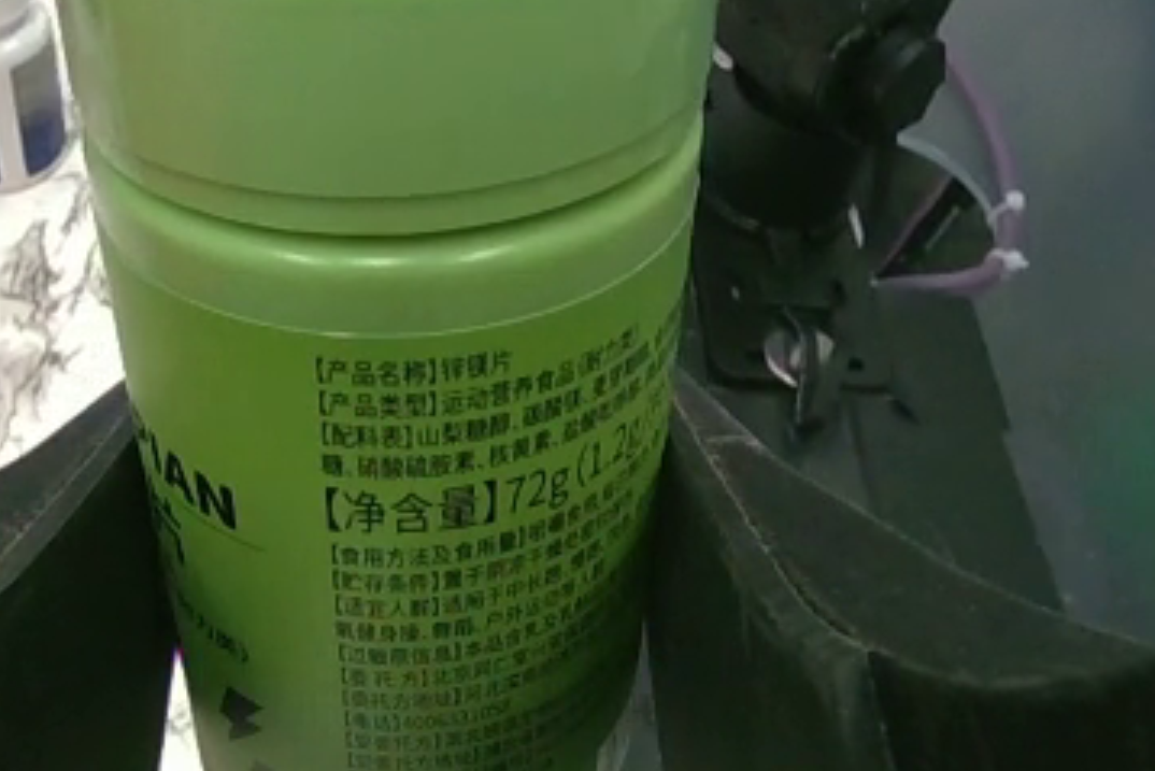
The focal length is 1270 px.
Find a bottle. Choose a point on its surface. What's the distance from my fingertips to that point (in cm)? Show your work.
Where the fingertips would meet: pixel (415, 397), depth ≈ 14.9 cm
Bottle: pixel (385, 11), depth ≈ 7.3 cm
Ahead = object depth - fingertip depth = 7.3 - 14.9 = -7.6 cm
Right of the fingertips ≈ 0.1 cm
Down from the fingertips ≈ -3.2 cm
Straight-line distance = √(ahead² + right² + down²) = √((-7.6)² + 0.1² + (-3.2)²) = 8.2 cm
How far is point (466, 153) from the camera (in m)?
0.079
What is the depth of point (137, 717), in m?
0.118
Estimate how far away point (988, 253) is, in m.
0.528
